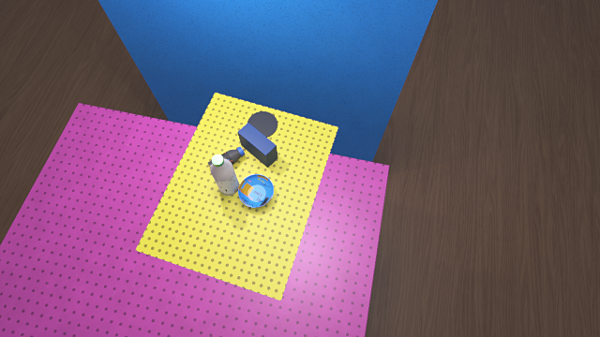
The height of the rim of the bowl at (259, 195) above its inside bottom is 2.5 cm.
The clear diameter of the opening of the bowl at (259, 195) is 10.2 cm.
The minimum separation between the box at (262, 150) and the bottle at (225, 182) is 9.1 cm.
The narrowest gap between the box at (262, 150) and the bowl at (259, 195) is 3.7 cm.
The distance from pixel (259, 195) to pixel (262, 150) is 13.9 cm.
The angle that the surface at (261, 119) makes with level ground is 0°.
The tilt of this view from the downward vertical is 24°.
